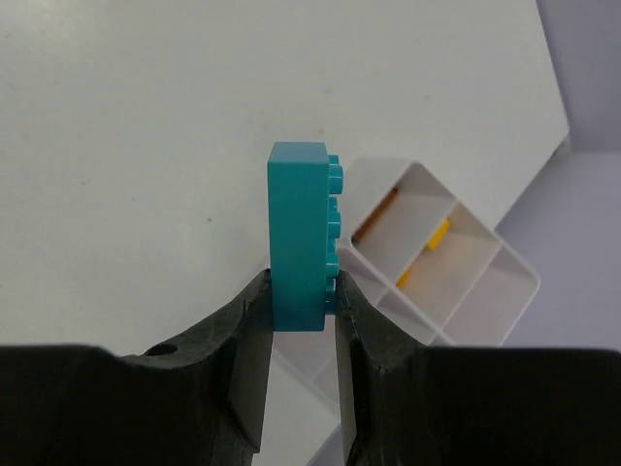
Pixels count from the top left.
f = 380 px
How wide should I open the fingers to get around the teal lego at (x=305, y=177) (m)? Approximately 0.023 metres.
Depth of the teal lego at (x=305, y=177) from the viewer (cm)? Approximately 11.5 centimetres.
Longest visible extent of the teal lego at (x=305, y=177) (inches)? Approximately 2.6 inches.
